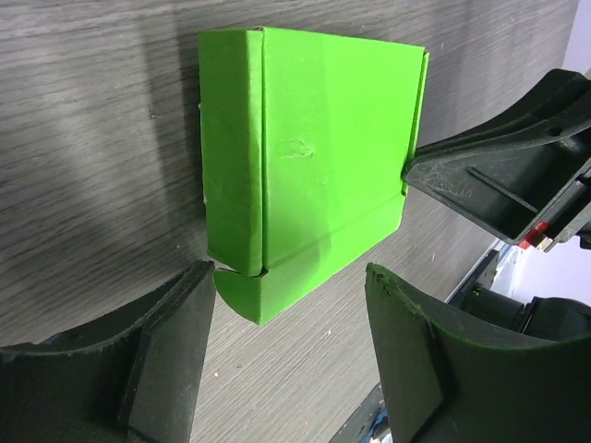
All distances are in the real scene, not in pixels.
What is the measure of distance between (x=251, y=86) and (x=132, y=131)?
4.3 centimetres

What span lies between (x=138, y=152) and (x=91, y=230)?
0.097 ft

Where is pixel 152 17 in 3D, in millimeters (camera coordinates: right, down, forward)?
(-45, -64, 112)

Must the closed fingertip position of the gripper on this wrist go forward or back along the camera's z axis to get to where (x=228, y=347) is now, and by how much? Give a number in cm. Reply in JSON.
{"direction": "forward", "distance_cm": 3.4}

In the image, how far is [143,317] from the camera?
0.087 m

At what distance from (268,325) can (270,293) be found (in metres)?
0.069

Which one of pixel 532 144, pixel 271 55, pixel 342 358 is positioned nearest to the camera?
pixel 271 55

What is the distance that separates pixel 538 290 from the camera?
2.357 ft

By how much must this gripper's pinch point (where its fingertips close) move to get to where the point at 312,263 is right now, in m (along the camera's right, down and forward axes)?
(0.010, -0.001, 0.008)

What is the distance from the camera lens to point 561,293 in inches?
27.08

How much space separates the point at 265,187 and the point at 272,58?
0.040 meters

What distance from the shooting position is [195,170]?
139mm

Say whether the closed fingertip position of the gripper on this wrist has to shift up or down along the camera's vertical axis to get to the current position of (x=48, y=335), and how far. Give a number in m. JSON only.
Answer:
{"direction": "down", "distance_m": 0.019}

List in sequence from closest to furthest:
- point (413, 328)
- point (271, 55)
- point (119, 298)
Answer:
point (413, 328)
point (271, 55)
point (119, 298)

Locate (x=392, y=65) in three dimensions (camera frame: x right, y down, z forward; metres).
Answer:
(0.044, -0.073, 0.166)

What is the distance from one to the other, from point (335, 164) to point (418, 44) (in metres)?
0.130

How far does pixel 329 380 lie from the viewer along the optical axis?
10.92 inches

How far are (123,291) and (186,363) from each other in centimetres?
4.2

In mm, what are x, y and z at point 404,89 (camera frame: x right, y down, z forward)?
(54, -68, 182)

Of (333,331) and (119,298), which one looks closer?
(119,298)

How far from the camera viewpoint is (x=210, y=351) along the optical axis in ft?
0.574

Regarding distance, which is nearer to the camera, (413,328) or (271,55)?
(413,328)

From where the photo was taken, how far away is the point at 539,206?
204 mm

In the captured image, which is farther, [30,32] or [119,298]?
[119,298]

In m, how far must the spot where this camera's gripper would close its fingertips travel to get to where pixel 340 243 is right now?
0.034

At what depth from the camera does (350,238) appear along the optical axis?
7.04 inches

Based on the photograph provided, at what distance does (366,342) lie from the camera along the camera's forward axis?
1.004ft
